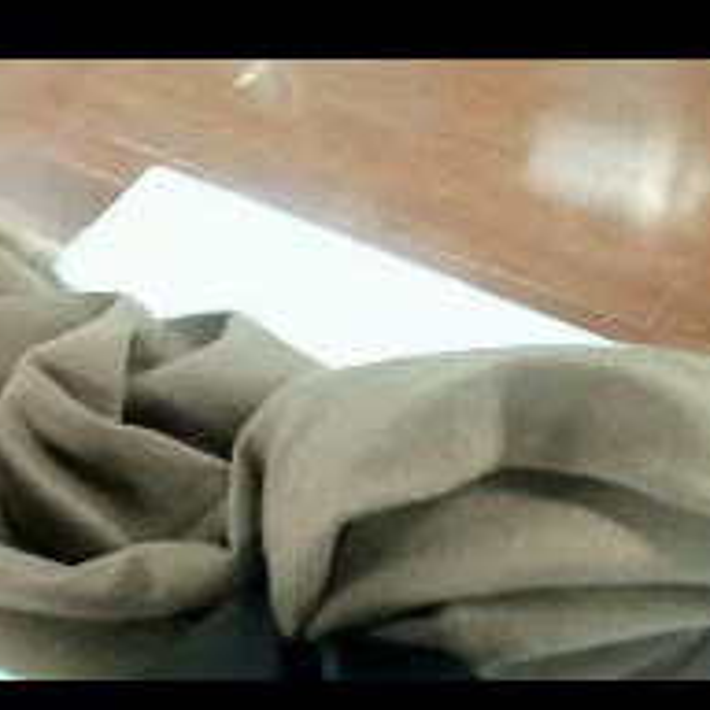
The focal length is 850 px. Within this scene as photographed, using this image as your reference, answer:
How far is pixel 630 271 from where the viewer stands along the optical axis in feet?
2.816

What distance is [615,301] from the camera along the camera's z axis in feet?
2.758

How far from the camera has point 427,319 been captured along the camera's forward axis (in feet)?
2.739

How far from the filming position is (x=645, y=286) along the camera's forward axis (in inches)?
33.28
